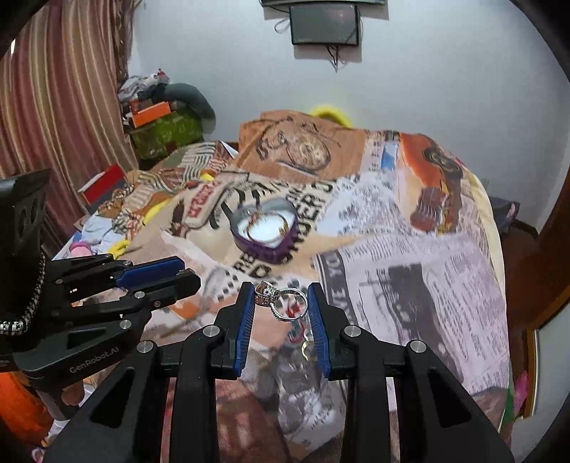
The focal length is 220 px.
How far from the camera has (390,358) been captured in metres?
0.064

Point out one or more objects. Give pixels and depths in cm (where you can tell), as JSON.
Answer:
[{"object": "striped curtain", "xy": [64, 89]}, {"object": "large stone setting", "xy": [265, 293], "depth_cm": 12.5}]

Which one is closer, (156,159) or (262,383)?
(262,383)

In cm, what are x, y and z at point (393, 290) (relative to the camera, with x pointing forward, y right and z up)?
(22.0, 13.2, -6.2)

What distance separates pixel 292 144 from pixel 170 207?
37.6 centimetres

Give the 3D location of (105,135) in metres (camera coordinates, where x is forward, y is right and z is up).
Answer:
(1.198, -1.356, 0.787)

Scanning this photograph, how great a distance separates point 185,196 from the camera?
0.415 meters

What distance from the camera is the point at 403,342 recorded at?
0.171 meters

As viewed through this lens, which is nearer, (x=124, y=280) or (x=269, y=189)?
(x=124, y=280)

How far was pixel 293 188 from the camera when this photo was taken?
15.82 inches

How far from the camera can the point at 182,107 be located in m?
1.313

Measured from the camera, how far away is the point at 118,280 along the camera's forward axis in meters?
0.130

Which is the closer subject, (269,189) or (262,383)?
(262,383)

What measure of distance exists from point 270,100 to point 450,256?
1.469 metres

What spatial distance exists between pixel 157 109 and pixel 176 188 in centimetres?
78.0

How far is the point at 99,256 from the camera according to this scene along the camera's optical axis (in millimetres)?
143

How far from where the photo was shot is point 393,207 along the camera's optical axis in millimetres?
353

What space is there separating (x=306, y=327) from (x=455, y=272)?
0.235 meters
